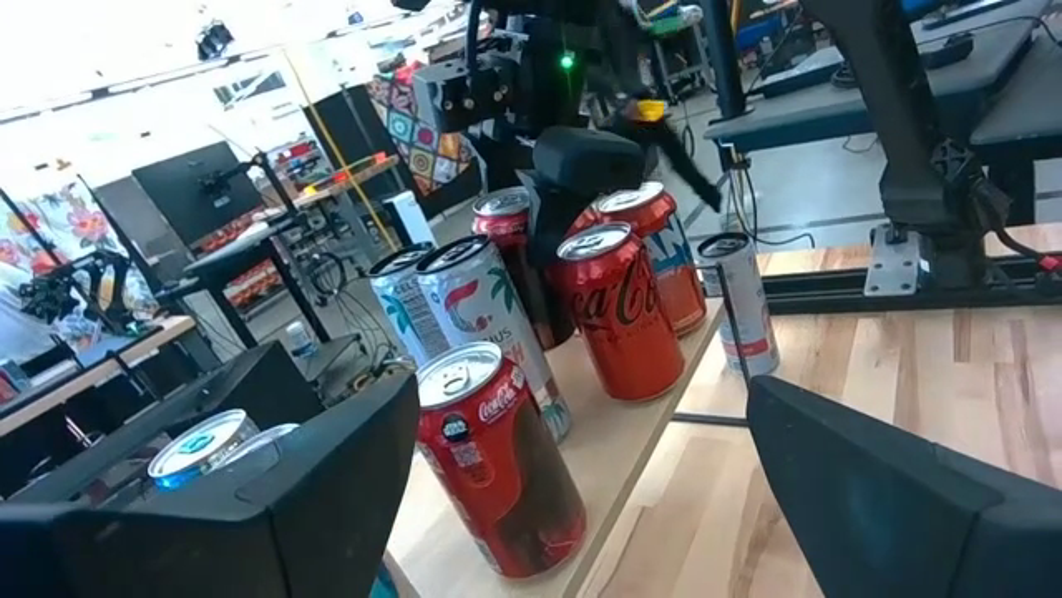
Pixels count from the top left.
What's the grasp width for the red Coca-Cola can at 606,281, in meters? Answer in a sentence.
The width across the red Coca-Cola can at 606,281 works out to 0.059 m.
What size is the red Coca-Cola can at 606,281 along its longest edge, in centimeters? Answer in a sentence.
In the real world, the longest dimension of the red Coca-Cola can at 606,281 is about 12.8 cm.
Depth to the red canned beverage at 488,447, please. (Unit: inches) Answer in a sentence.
Along the camera's viewing axis, the red canned beverage at 488,447 is 10.0 in out.
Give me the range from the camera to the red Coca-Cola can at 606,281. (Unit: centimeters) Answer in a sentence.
The camera sees the red Coca-Cola can at 606,281 at a depth of 35.4 cm.
